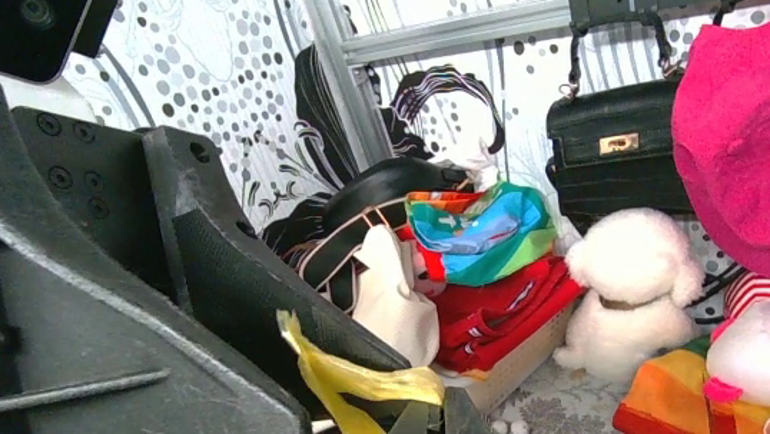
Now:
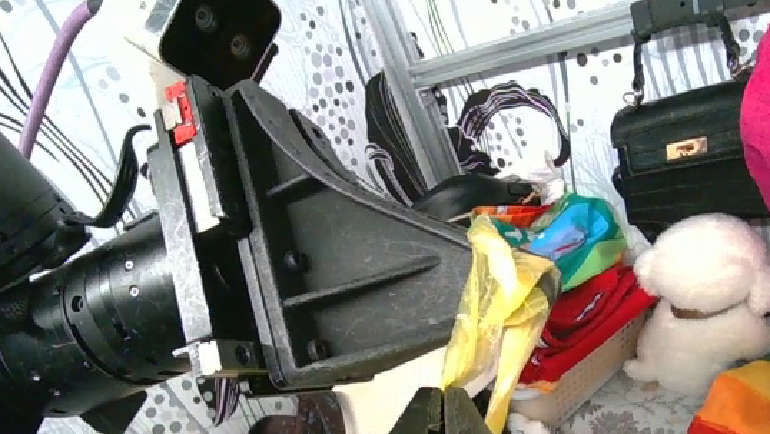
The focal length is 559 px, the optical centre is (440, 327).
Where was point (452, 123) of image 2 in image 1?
[386, 104]
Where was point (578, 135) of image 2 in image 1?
[513, 123]
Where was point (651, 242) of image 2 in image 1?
[582, 234]
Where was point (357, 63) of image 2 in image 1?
[286, 34]
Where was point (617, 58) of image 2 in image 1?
[554, 48]
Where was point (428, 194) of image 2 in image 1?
[360, 176]
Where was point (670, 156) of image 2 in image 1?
[603, 150]
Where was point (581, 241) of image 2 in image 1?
[514, 230]
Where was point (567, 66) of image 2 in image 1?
[504, 53]
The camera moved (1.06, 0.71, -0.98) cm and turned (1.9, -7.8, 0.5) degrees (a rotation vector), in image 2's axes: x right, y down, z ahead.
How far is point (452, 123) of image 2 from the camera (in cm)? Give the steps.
Match in image 1: (386, 104)
Lens distortion: small
Without the rotation = (386, 104) rotated by (-1.9, 7.8, -0.5) degrees = (461, 126)
Parallax in x = 461 - 452 = 9 px, too small to triangulate
Depth ~ 86.6 cm
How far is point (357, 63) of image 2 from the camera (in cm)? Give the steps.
Match in image 1: (286, 34)
Lens distortion: small
Without the rotation = (286, 34) rotated by (-1.9, 7.8, -0.5) degrees = (365, 66)
Parallax in x = 365 - 357 = 8 px, too small to triangulate
Depth ~ 80.4 cm
